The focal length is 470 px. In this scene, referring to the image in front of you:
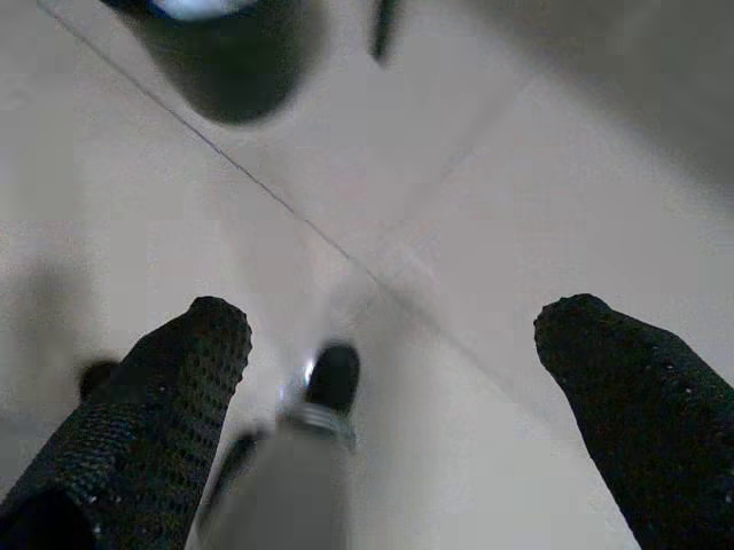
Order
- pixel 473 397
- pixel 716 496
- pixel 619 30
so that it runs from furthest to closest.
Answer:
pixel 619 30 → pixel 473 397 → pixel 716 496

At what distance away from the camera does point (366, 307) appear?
0.63 metres

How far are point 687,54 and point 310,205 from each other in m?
0.81

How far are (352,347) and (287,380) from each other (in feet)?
0.31

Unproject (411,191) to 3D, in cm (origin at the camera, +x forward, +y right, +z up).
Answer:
(65.8, 6.4, 11.4)

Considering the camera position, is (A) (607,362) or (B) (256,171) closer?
(A) (607,362)

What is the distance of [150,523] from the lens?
6.1cm

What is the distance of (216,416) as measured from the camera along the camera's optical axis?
8.3 centimetres

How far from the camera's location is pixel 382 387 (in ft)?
2.00

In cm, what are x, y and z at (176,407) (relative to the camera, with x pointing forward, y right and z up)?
(6.9, -2.8, -2.0)

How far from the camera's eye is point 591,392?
0.276 feet

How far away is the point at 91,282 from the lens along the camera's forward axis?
622mm

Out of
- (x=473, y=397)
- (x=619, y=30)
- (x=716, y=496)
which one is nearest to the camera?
(x=716, y=496)

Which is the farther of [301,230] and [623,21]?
[623,21]

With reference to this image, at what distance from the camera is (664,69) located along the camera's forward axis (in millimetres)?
888

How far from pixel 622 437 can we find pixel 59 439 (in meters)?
0.08

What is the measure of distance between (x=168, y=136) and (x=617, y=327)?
69.6 centimetres

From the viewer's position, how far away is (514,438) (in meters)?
0.61

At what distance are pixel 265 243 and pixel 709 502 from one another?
23.95 inches

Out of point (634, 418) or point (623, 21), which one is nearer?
point (634, 418)

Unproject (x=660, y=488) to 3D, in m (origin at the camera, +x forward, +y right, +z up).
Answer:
(0.067, 0.043, -0.031)

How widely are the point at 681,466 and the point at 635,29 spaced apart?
1072 millimetres

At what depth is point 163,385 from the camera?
69 mm
